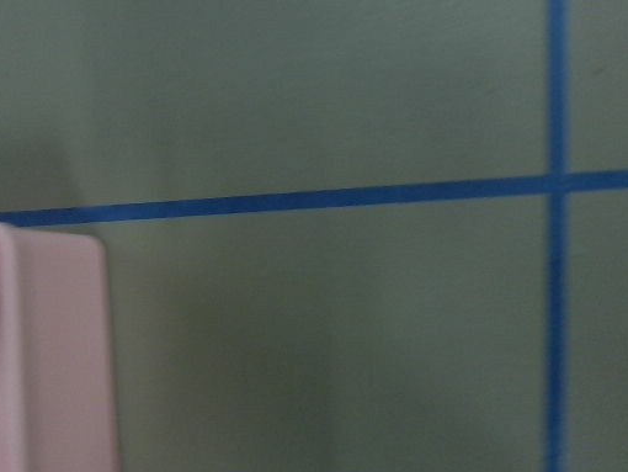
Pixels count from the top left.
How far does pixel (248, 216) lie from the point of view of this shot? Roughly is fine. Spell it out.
Thirty-three centimetres.
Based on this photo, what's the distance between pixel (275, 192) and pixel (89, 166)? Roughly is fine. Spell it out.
Twelve centimetres.
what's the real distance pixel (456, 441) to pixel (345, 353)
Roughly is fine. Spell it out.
Eight centimetres.
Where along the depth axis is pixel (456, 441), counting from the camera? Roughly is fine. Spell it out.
Thirty-three centimetres.
